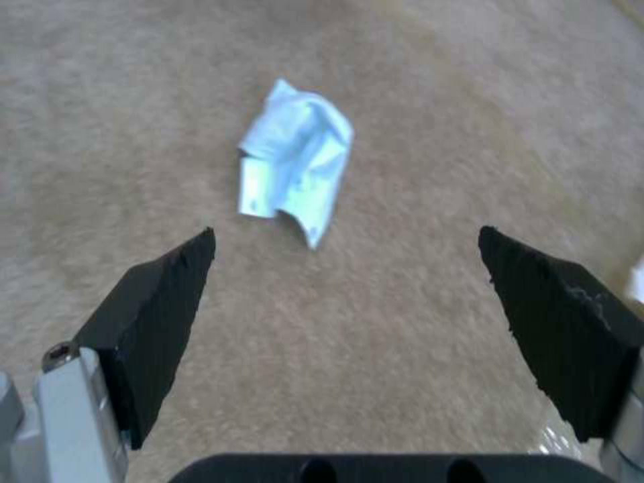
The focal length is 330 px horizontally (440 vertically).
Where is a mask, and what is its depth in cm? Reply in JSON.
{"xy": [296, 161], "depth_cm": 27.2}
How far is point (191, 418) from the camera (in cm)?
18.7
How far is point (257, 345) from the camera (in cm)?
21.3
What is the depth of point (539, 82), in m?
0.48
